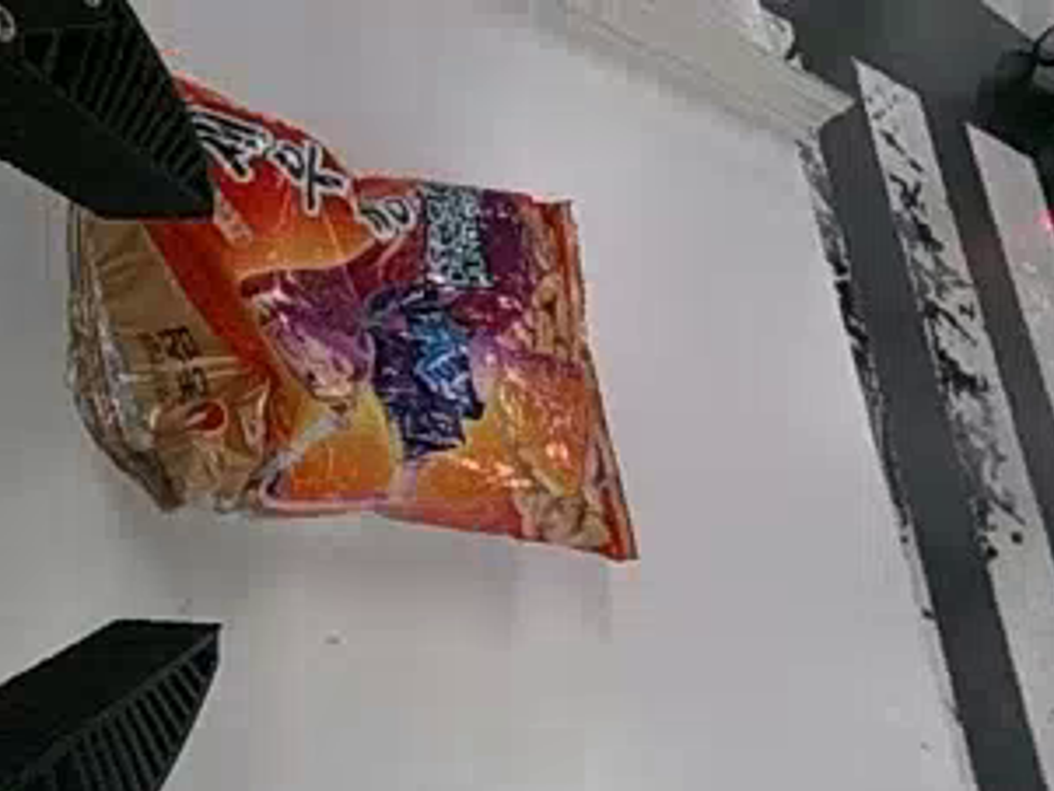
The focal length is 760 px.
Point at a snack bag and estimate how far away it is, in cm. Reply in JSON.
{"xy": [330, 351], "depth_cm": 24.2}
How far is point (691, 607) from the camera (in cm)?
37.5
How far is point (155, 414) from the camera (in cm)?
22.4
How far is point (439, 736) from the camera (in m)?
0.29
